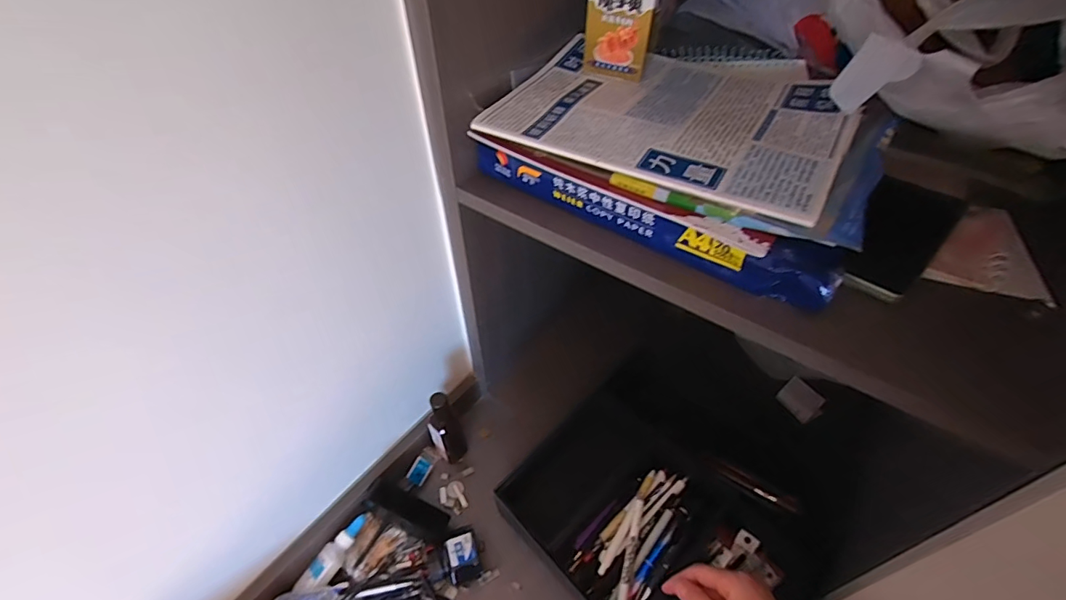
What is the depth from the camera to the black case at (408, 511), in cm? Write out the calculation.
Edge pixels: (368, 489), (448, 534)
Real span parallel to the image plane: about 11.8 cm
Apparent span = sqrt((448 - 368)^2 + (534 - 489)^2) = 92 px
Focal length: about 470 px
Depth = focal length * real span / apparent span = 470 * 11.8 / 92 = 60.3 cm
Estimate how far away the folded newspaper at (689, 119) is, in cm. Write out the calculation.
Edge pixels: (488, 107), (826, 204)
Real span parallel to the image plane: about 32.5 cm
Apparent span = sqrt((826 - 488)^2 + (204 - 107)^2) = 352 px
Depth = focal length * real span / apparent span = 470 * 32.5 / 352 = 43.4 cm
